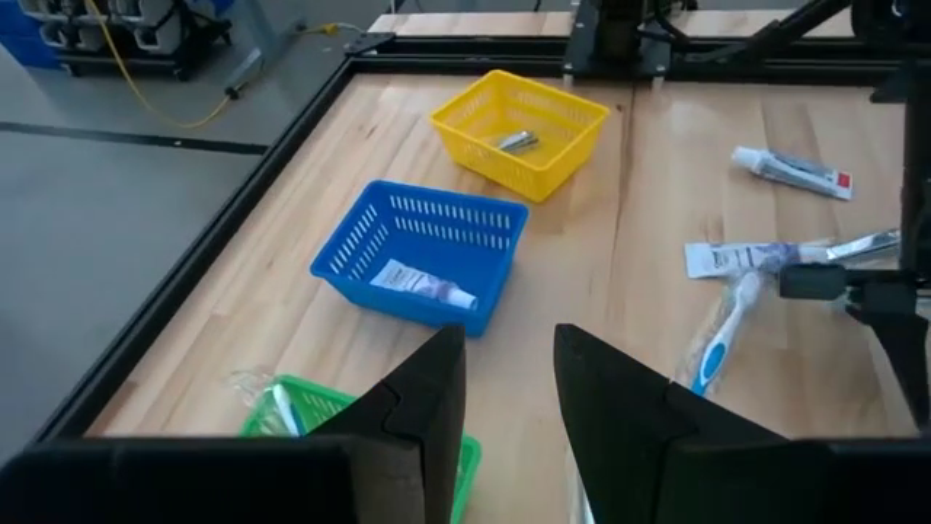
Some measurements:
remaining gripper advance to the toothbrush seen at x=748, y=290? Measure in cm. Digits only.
23.8
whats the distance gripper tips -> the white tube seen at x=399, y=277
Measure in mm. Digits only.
313
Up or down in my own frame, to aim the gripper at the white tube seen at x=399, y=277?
down
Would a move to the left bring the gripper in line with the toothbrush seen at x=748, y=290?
Nope.
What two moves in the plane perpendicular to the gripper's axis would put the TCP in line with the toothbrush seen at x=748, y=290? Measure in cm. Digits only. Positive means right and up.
20.5, -8.5
